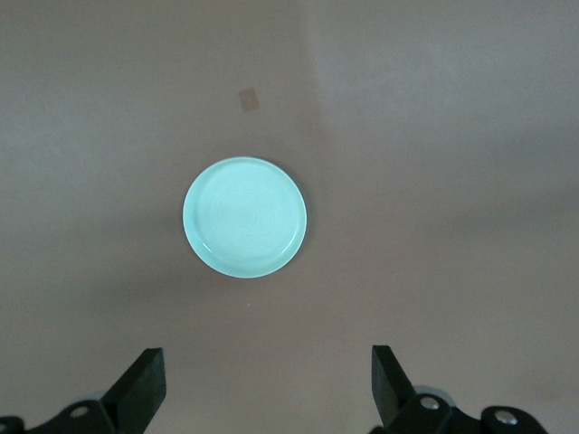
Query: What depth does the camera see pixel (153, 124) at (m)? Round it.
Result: 0.51 meters
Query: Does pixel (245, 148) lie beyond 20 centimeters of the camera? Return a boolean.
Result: true
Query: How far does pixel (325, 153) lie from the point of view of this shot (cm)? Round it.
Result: 52 centimeters
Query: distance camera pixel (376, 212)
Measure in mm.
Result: 538 millimeters
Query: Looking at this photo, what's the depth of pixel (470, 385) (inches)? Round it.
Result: 24 inches
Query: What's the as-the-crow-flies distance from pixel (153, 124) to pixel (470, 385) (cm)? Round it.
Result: 67 centimeters
